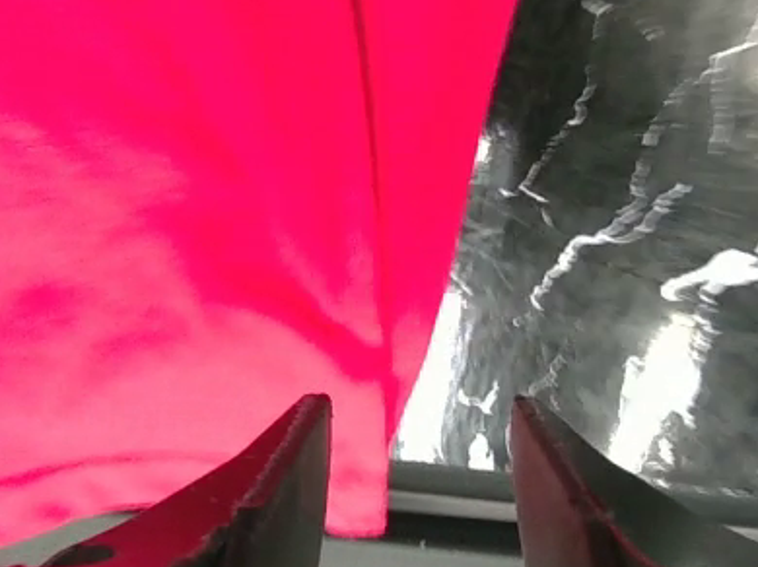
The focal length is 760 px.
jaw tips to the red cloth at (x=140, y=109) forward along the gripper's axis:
4 cm
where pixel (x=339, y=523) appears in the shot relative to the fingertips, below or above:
Below
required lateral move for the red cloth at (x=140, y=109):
Left
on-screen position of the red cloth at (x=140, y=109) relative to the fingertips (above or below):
Above
